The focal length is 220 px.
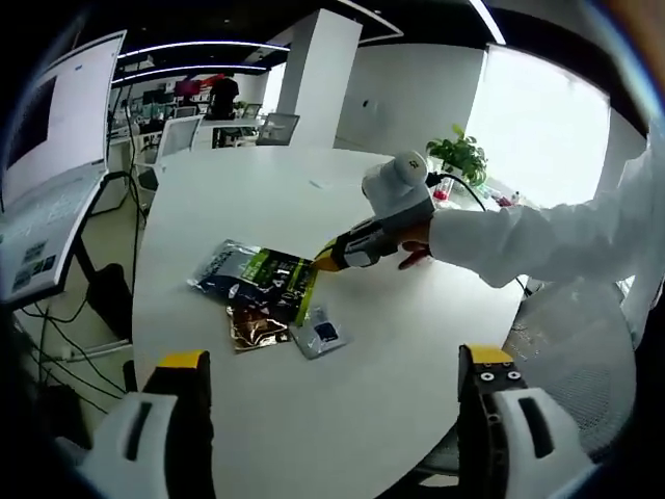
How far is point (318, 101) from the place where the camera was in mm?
2453

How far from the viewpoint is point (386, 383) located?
194 millimetres

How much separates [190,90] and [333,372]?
5.199 m

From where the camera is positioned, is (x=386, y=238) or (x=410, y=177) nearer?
(x=410, y=177)

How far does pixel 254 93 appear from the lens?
4.163 meters

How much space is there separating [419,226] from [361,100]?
3690mm

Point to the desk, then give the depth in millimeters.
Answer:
(415, 343), 241 millimeters

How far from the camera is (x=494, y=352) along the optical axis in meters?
0.079

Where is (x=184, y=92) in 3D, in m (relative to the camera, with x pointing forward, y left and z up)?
(2.750, 3.086, 3.205)

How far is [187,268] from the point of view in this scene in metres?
0.259

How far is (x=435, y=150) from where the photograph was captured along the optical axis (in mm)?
1044

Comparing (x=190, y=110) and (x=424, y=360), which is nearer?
(x=424, y=360)

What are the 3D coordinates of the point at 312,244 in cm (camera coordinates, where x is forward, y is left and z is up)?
(36.8, 4.0, 0.8)

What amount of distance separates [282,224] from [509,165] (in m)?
2.641

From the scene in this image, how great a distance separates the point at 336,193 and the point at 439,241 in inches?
15.82

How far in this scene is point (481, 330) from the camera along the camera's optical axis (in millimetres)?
271

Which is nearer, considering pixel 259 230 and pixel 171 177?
pixel 259 230

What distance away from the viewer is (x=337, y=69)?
2.242 m
